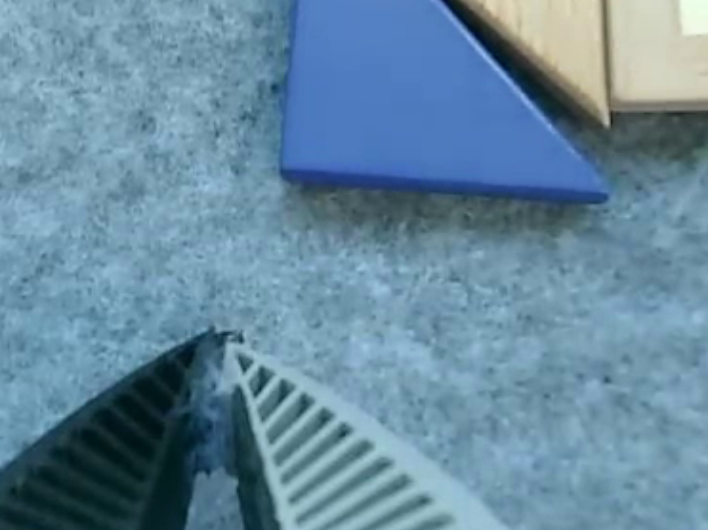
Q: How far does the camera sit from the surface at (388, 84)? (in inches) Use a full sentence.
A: The z-distance from the camera to the surface at (388, 84) is 4.7 in.
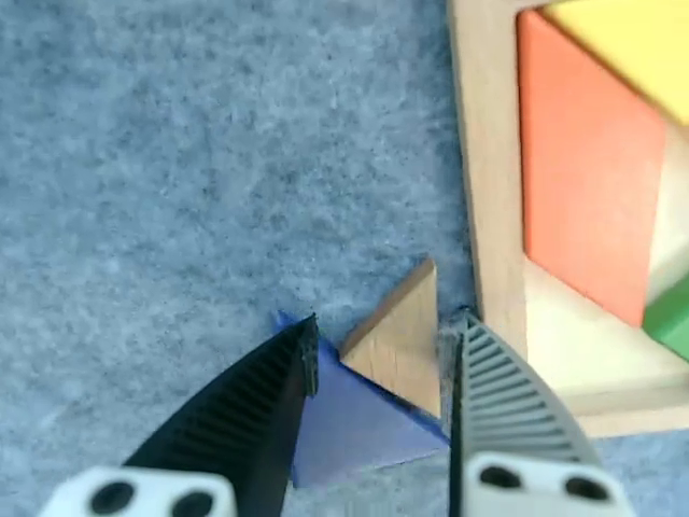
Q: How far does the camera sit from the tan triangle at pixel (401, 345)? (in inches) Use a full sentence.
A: The z-distance from the camera to the tan triangle at pixel (401, 345) is 4.3 in.
